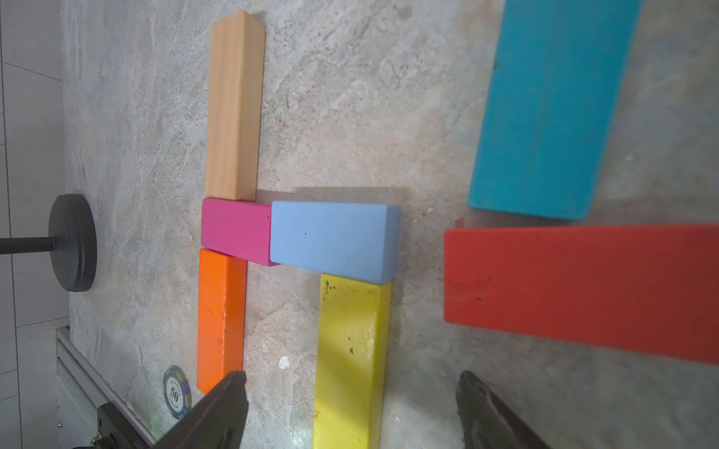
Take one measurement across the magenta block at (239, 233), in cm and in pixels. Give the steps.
True size ≈ 2.9 cm
Edges: (237, 257), (243, 201)
Apparent size = √((243 - 237)² + (257 - 201)²) = 56 px
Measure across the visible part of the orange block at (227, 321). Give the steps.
True size ≈ 3.1 cm
Edges: (198, 321), (244, 322)
Apparent size = √((244 - 198)² + (322 - 321)²) = 46 px
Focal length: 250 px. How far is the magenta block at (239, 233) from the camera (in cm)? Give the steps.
Depth = focal length × true size / apparent size = 250 × 2.9 / 56 = 12.9 cm
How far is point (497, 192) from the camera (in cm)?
7.7
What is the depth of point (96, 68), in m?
0.277
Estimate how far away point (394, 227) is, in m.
0.102
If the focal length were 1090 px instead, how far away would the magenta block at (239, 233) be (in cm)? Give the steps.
Depth = focal length × true size / apparent size = 1090 × 2.9 / 56 = 56.4 cm
